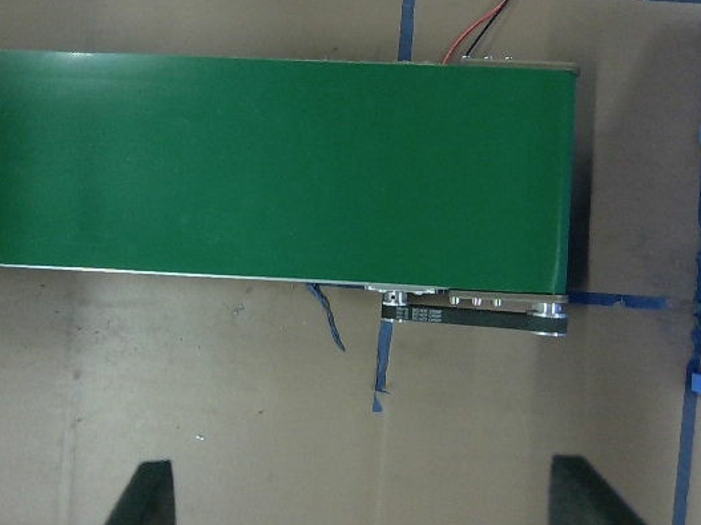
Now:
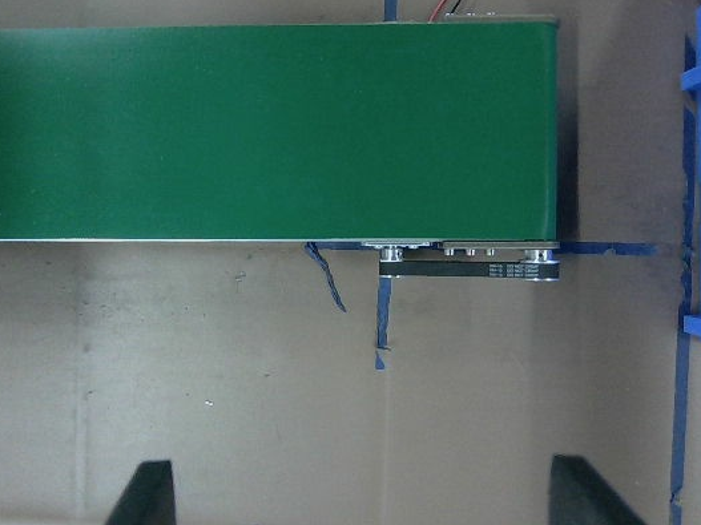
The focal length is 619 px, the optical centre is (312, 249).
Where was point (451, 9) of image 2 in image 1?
[467, 50]
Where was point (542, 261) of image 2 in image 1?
[549, 314]
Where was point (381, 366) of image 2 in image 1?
[378, 408]
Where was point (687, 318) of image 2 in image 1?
[695, 376]
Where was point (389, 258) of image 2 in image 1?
[392, 302]
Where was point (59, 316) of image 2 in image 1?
[50, 341]
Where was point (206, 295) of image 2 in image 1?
[203, 327]
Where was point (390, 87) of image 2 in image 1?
[402, 128]
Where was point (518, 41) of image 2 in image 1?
[535, 88]
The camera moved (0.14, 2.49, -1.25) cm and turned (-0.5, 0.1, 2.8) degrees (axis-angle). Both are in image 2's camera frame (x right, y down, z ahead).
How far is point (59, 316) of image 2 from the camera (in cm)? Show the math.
Match in image 1: (50, 341)
Lens distortion: small
Without the rotation = (50, 341) rotated by (0.5, -0.1, -2.8) degrees = (54, 348)
Shift in y = 348 - 316 = 32 px
Pixels from centre = 348 - 249 = 99 px
Depth = (focal length * move down - pixels from centre * move ahead) / shift = (619 * 2.49 - 99 * (-1.25)) / 32 = (1541.31 - (-123.75)) / 32 = 1665.06 / 32 = 52.0 cm
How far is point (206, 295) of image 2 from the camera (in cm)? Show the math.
Match in image 1: (203, 327)
Lens distortion: small
Without the rotation = (203, 327) rotated by (0.5, -0.1, -2.8) degrees = (206, 327)
Shift in y = 327 - 295 = 32 px
Pixels from centre = 327 - 249 = 78 px
Depth = (focal length * move down - pixels from centre * move ahead) / shift = (619 * 2.49 - 78 * (-1.25)) / 32 = (1541.31 - (-97.5)) / 32 = 1638.81 / 32 = 51.2 cm
